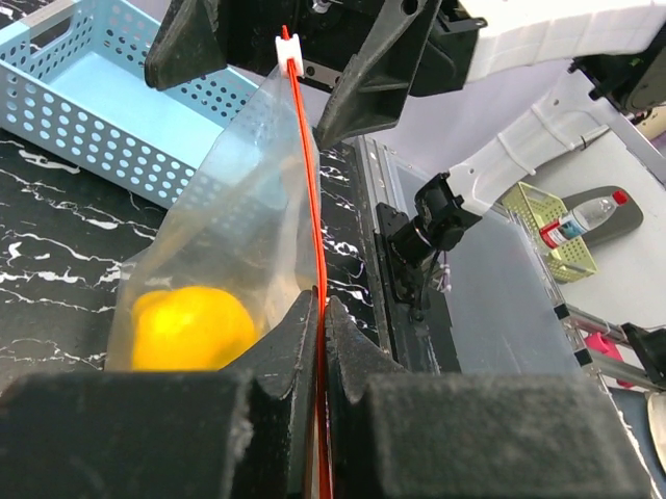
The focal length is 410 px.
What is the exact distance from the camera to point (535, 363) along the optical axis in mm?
712

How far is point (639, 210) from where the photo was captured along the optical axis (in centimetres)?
211.9

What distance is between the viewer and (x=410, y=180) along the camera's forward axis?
0.843m

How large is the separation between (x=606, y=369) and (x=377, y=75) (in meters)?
0.879

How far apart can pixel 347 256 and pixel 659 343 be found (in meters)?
0.861

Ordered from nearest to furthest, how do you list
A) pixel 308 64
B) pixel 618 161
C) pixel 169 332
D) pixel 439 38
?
1. pixel 169 332
2. pixel 308 64
3. pixel 439 38
4. pixel 618 161

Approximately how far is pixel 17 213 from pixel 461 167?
497mm

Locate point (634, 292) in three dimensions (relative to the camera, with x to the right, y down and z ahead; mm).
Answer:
(1551, 203, 2022)

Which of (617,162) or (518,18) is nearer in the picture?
(518,18)

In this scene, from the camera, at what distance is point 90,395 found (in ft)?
0.106

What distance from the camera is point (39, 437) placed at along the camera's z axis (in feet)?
0.099

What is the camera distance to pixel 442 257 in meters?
0.726

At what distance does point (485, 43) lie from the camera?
0.326 meters

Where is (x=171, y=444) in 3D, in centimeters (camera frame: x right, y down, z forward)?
(-1.1, 1.4, 3.0)

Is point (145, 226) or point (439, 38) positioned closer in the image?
point (439, 38)

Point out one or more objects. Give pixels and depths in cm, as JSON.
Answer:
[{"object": "white slider", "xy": [289, 47], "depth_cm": 17.6}]

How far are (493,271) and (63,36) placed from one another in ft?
2.570

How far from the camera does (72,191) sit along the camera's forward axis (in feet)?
1.301
